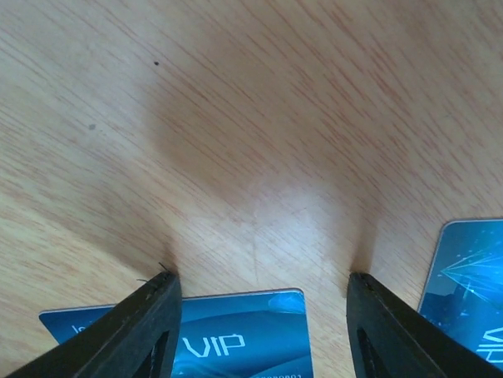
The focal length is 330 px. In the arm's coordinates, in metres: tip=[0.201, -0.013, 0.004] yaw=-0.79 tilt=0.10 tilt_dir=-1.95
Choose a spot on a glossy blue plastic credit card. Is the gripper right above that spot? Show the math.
Glossy blue plastic credit card: pixel (246, 335)
Going straight down, the gripper lands at: (263, 288)
Error right in the picture ≈ -0.006 m
Error up in the picture ≈ -0.023 m
Picture right, in the arm's axes = (cos(yaw), sin(yaw)) = (cos(-0.79), sin(-0.79)) = (0.704, -0.710)
Picture up, in the arm's axes = (-sin(yaw), cos(yaw)) = (0.710, 0.704)
Move = error right × picture right + error up × picture up = -0.006 × (0.704, -0.710) + (-0.023) × (0.710, 0.704) = (-0.021, -0.012) m
New position = tip + move = (0.201, -0.013) + (-0.021, -0.012) = (0.180, -0.025) m
Length of the move = √((-0.021)² + (-0.012)²) = 0.024 m
Lined up (within 0.02 m)? 0.024 ≥ 0.02, so no
